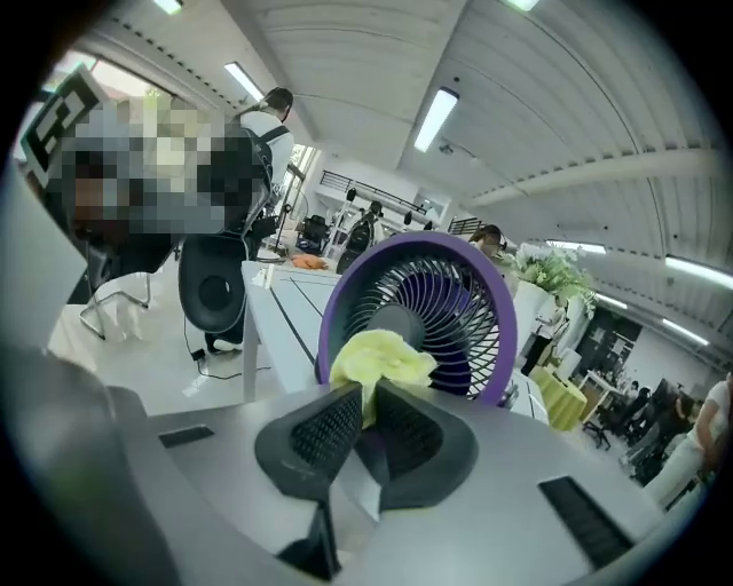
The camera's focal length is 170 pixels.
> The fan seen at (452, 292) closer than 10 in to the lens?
Yes
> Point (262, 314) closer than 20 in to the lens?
Yes
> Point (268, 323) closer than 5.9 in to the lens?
No
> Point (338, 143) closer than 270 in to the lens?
Yes
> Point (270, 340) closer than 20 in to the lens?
Yes
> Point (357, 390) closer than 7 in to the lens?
Yes
